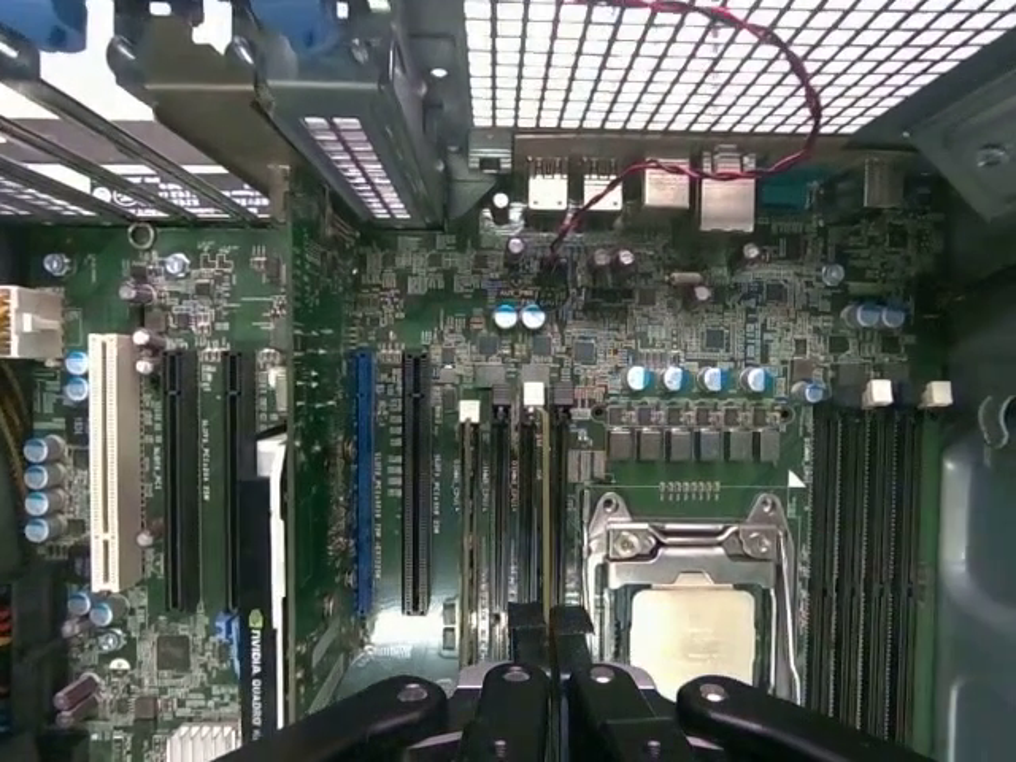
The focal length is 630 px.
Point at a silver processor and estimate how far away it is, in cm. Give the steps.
Pixel: (685, 637)
Opposite edges: (629, 638), (756, 638)
Span in pixels = 756 - 629 = 127 px
Real span ~ 4.4 cm
Distance = focal length * real span / span in pixels = 630 * 4.4 / 127 = 21.8 cm
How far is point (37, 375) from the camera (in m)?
0.216
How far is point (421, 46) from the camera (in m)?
0.133
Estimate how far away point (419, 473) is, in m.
0.218
